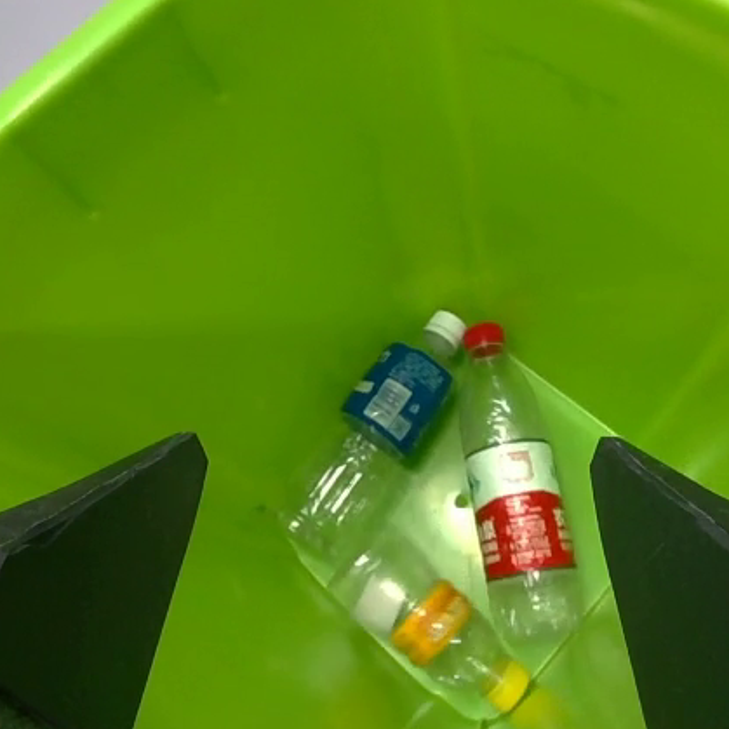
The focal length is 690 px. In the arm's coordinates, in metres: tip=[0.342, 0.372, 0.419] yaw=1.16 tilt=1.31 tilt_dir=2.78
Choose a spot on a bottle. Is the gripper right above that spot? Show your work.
Bottle: pixel (512, 468)
Going straight down, the gripper lands at: (493, 605)
Gap right in the image ≈ 0.017 m
Gap up in the image ≈ 0.086 m
Image right, in the arm's axes = (cos(yaw), sin(yaw)) = (cos(1.16), sin(1.16)) = (0.399, 0.917)
Image up, in the arm's axes = (-sin(yaw), cos(yaw)) = (-0.917, 0.399)
Move = gap right · image right + gap up · image up = 0.017 · (0.399, 0.917) + 0.086 · (-0.917, 0.399) = (-0.072, 0.050) m
Goal = tip + move = (0.342, 0.372) + (-0.072, 0.050) = (0.270, 0.422) m
Distance to move = √((-0.072)² + 0.050²) = 0.088 m
Lined up (within 0.02 m)? 0.088 ≥ 0.02, so no
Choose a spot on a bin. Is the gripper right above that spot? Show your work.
Bin: pixel (662, 160)
Going straight down, the gripper lands at: (493, 605)
Gap right in the image ≈ 0.089 m
Gap up in the image ≈ 0.147 m
Image right, in the arm's axes = (cos(yaw), sin(yaw)) = (cos(1.16), sin(1.16)) = (0.399, 0.917)
Image up, in the arm's axes = (-sin(yaw), cos(yaw)) = (-0.917, 0.399)
Move = gap right · image right + gap up · image up = 0.089 · (0.399, 0.917) + 0.147 · (-0.917, 0.399) = (-0.099, 0.140) m
Goal = tip + move = (0.342, 0.372) + (-0.099, 0.140) = (0.243, 0.512) m
Distance to move = √((-0.099)² + 0.140²) = 0.171 m
Lined up (within 0.02 m)? 0.171 ≥ 0.02, so no
